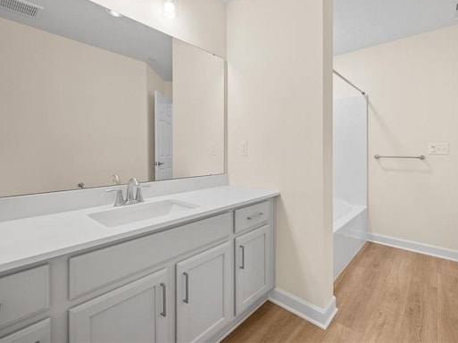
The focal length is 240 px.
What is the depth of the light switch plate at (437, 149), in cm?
248.2
